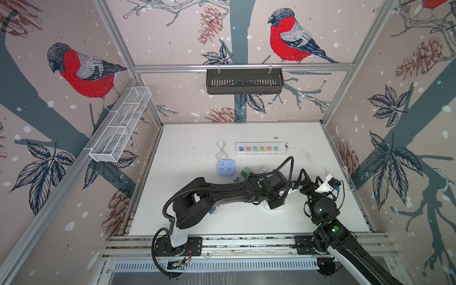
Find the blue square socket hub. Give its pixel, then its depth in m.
(225, 167), 0.982 m
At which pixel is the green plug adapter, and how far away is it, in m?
(247, 170), 0.984 m
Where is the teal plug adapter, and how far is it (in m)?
(211, 211), 0.828 m
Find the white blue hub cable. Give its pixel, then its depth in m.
(221, 143), 1.113 m
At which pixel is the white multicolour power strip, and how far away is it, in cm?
(242, 148), 105.4 cm
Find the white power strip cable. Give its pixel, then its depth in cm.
(314, 164), 101.0 cm
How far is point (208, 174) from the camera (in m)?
0.975
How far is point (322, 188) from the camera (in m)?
0.690
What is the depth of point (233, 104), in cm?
115.8
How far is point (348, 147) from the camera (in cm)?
101.1
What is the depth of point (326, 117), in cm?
121.3
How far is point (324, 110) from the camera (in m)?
1.208
